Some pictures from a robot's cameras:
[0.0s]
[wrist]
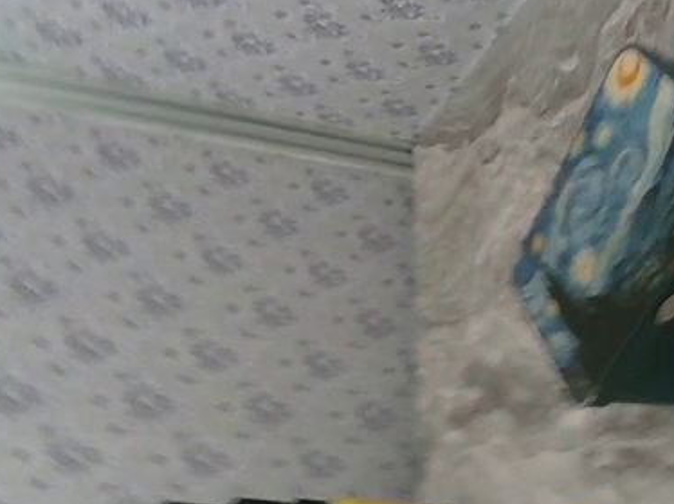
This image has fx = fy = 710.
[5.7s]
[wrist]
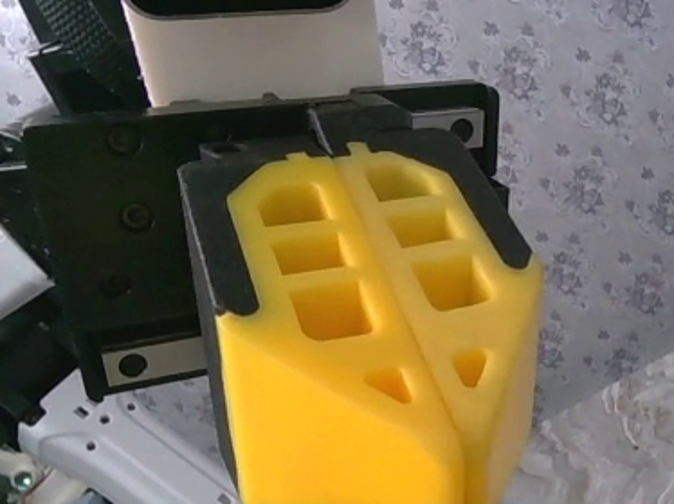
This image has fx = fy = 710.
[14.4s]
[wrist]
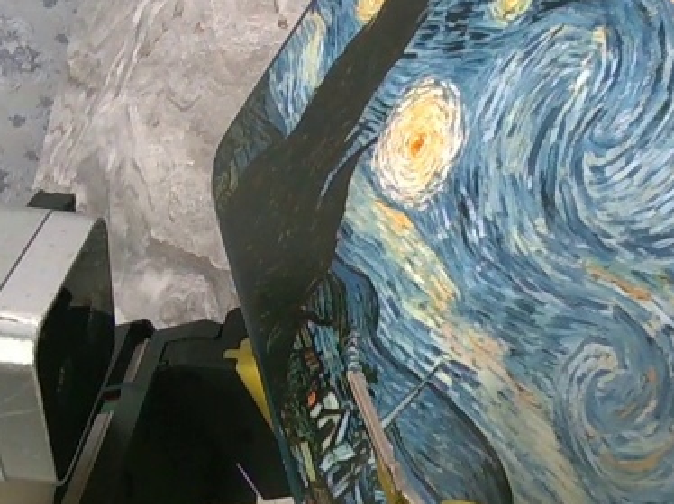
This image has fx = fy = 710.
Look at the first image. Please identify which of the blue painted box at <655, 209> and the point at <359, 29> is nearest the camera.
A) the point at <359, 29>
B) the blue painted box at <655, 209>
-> B
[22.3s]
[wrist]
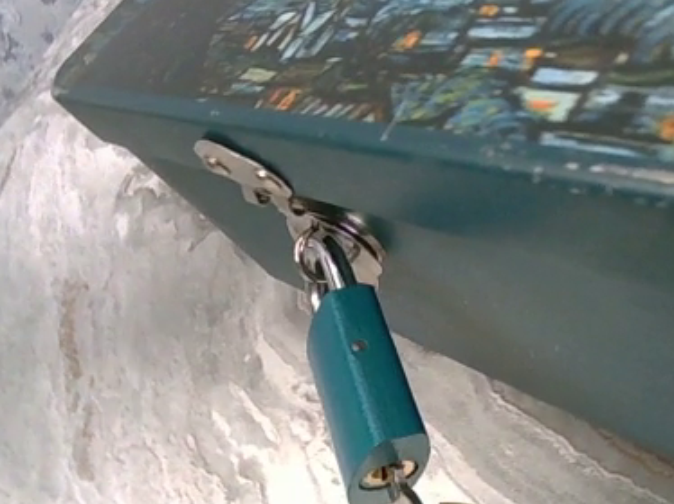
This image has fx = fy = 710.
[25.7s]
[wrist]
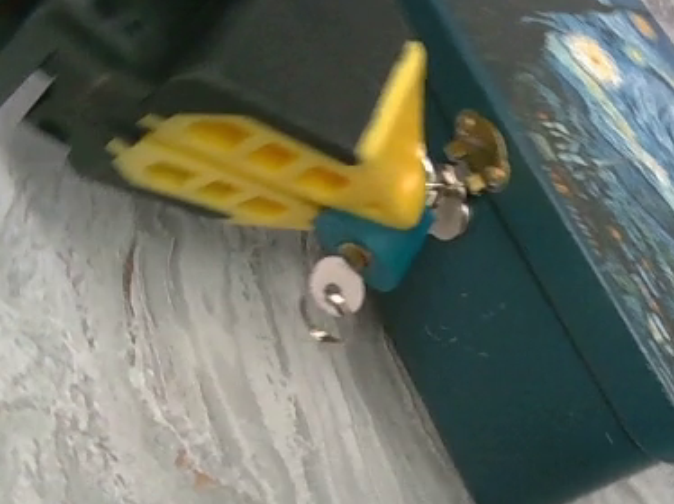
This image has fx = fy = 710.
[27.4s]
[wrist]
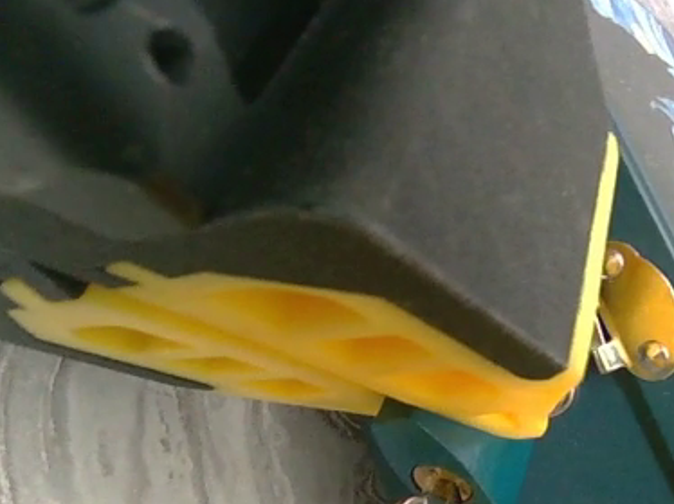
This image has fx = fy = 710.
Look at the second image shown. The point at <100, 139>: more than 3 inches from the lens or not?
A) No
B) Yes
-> B
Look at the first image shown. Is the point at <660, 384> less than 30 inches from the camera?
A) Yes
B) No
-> A
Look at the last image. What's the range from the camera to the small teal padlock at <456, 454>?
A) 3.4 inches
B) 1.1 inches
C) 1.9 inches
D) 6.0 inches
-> A
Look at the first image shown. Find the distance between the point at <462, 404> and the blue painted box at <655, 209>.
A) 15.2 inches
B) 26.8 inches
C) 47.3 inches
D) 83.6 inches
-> A
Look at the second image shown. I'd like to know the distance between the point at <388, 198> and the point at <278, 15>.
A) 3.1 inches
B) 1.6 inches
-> B
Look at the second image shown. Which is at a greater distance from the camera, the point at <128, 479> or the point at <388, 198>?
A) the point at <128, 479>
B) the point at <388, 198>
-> A
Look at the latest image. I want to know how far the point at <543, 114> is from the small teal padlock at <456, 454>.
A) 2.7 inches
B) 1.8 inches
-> B
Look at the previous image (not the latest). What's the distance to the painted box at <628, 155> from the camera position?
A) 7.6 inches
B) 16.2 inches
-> A
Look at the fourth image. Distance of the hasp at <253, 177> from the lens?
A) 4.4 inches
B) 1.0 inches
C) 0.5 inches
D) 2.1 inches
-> A
